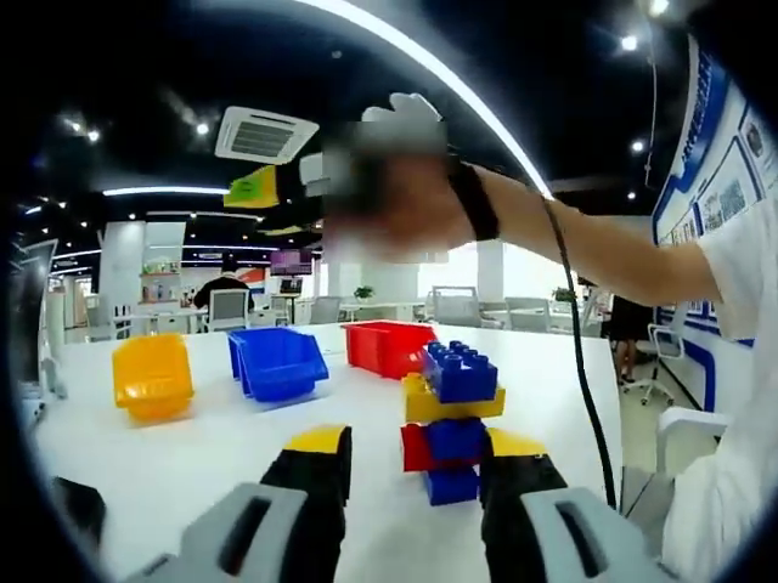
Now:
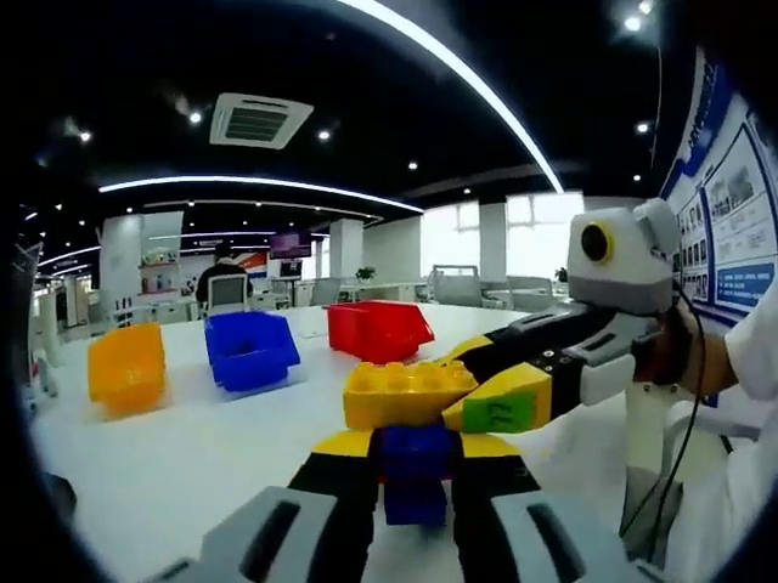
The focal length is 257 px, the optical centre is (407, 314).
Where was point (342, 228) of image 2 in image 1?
[340, 247]
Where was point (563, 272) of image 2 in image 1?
[560, 292]
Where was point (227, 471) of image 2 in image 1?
hidden
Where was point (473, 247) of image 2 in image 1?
[470, 267]
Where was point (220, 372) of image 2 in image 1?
[253, 384]
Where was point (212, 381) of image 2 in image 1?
[239, 393]
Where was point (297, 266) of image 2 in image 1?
[297, 283]
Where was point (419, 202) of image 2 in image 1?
hidden
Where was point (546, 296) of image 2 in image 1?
[543, 316]
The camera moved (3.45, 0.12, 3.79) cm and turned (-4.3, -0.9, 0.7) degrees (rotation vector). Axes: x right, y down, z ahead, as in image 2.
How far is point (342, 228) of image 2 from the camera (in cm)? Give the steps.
Match in image 1: (340, 247)
Lens distortion: small
Corrected for the turn = (340, 247) rotated by (4.3, 0.9, -0.7) degrees = (342, 227)
Disparity in y = 227 - 228 = -1 px, too small to triangulate
Estimated depth ~ 536.6 cm
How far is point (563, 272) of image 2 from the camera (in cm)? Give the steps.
Match in image 1: (560, 292)
Lens distortion: too large to triangulate
Estimated depth ~ 280.8 cm
